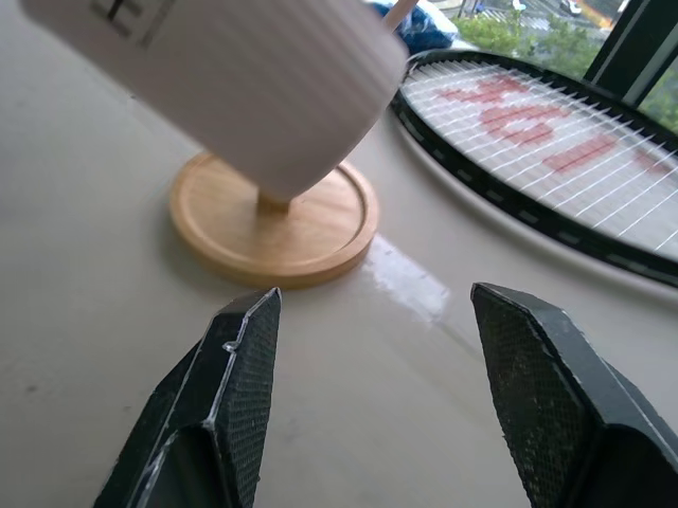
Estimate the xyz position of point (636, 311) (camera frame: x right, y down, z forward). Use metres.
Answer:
(0.172, 0.033, 0.235)

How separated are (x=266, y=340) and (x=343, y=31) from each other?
0.11 meters

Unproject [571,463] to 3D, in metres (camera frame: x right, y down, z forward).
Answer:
(0.035, 0.031, 0.061)

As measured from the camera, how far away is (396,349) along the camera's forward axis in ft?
0.64

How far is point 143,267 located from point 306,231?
8.5 centimetres

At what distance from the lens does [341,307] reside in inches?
8.26

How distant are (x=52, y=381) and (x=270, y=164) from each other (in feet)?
0.39

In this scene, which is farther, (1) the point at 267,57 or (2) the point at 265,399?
(1) the point at 267,57

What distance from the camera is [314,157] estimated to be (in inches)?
6.47

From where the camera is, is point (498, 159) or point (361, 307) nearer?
point (361, 307)

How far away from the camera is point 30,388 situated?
0.16 metres

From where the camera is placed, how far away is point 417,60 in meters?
0.40

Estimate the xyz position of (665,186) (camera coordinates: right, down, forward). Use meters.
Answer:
(0.267, -0.054, 0.332)

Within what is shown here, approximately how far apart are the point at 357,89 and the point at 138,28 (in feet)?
0.24

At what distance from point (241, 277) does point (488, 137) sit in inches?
9.50

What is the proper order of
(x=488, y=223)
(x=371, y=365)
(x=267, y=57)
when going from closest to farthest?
1. (x=267, y=57)
2. (x=371, y=365)
3. (x=488, y=223)

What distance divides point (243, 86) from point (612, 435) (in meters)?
0.14

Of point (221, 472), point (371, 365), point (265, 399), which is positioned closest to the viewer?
point (221, 472)

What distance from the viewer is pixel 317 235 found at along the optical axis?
0.741 feet

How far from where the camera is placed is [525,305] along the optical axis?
0.08 m

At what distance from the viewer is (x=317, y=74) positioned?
0.14 m

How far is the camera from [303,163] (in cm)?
16.6

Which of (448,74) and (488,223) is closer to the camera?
(488,223)
